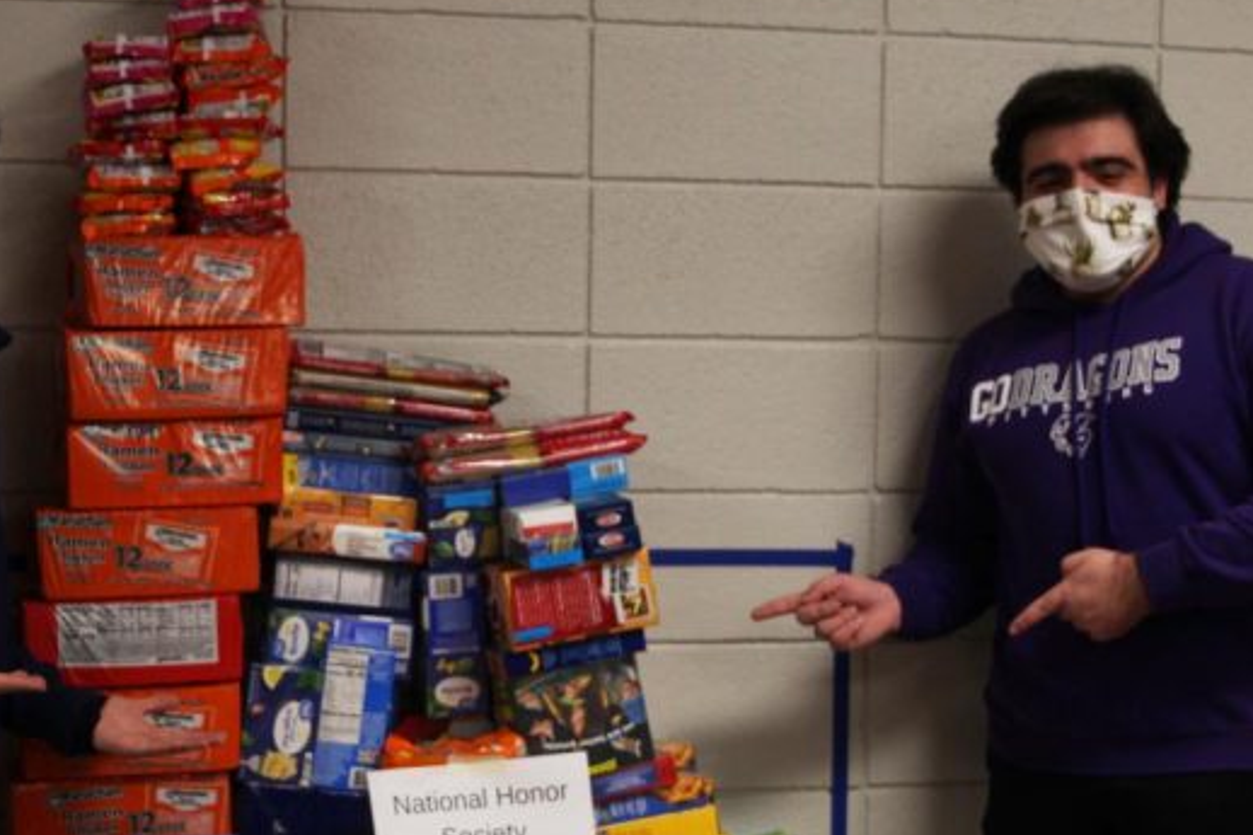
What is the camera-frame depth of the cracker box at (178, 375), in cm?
265.6
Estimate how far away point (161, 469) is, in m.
2.67
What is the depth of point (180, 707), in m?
2.69
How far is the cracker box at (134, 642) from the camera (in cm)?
267.2
